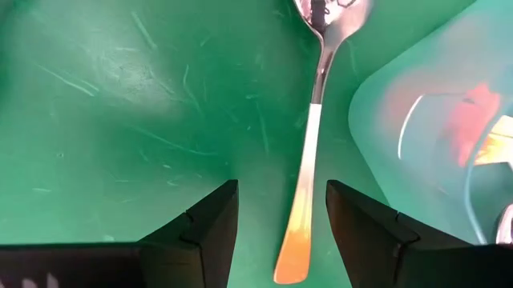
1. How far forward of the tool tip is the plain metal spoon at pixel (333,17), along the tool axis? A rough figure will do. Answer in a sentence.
Measured along the approach axis, the fingertips are short of the plain metal spoon at pixel (333,17) by 1 cm.
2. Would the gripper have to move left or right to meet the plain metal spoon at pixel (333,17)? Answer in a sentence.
From the hand's current position, the plain metal spoon at pixel (333,17) is to the right.
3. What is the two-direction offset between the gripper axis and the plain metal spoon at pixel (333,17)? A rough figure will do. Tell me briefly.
You'd move 2 cm to the right and 7 cm up.
